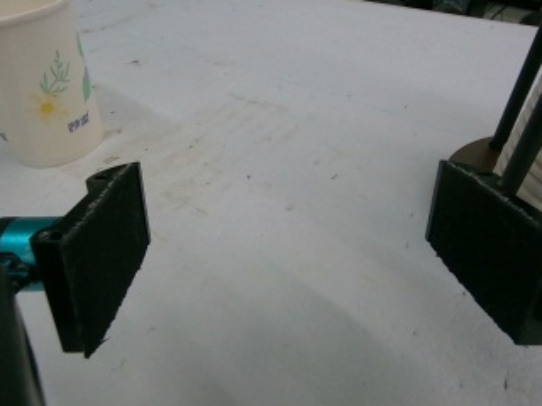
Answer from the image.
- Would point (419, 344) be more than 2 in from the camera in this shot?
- yes
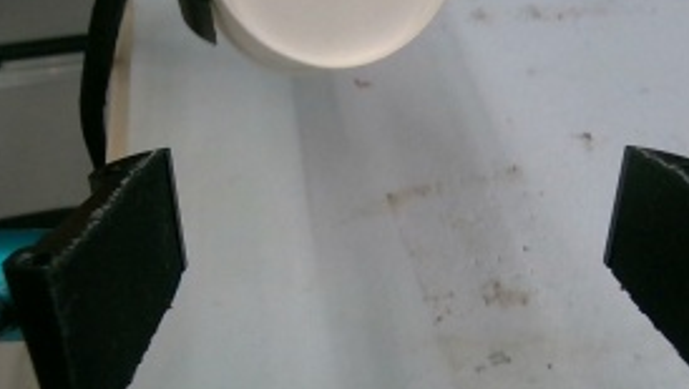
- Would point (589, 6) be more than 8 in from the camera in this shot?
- yes
